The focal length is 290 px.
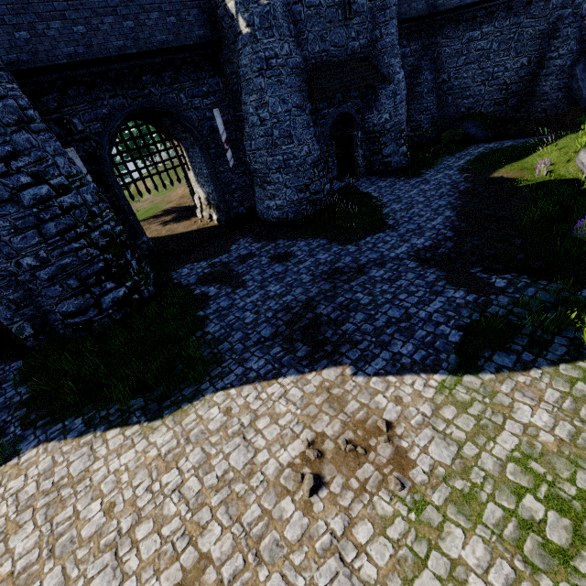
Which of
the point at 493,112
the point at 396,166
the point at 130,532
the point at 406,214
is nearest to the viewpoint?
the point at 130,532

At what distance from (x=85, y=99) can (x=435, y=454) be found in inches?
674

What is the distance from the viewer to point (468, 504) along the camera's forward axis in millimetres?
4730

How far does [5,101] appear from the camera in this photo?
860 cm

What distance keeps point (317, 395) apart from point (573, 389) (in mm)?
5149

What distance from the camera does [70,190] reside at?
32.9 feet

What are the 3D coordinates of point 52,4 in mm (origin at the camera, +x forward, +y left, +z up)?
(10391, 8524, 10245)

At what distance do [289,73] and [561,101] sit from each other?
19801 mm

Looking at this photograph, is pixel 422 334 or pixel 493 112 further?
pixel 493 112

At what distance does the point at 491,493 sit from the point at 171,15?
62.9 ft

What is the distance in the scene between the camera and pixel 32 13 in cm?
1017

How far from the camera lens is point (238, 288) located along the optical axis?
39.0 feet

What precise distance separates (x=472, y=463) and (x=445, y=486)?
2.16ft

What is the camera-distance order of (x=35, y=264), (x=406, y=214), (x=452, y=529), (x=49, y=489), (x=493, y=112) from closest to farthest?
(x=452, y=529) < (x=49, y=489) < (x=35, y=264) < (x=406, y=214) < (x=493, y=112)

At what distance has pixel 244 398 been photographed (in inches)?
284

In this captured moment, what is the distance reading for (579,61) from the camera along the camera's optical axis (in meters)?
19.1

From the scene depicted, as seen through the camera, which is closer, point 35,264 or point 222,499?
point 222,499

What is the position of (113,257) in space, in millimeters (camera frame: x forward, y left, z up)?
(11312, 6911, 1361)

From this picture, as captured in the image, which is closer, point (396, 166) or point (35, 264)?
point (35, 264)

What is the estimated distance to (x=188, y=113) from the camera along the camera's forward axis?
14836 millimetres

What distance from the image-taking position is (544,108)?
20562 millimetres

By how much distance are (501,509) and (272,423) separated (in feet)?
13.9

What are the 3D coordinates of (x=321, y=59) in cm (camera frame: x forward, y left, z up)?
(1507, -148, 1199)
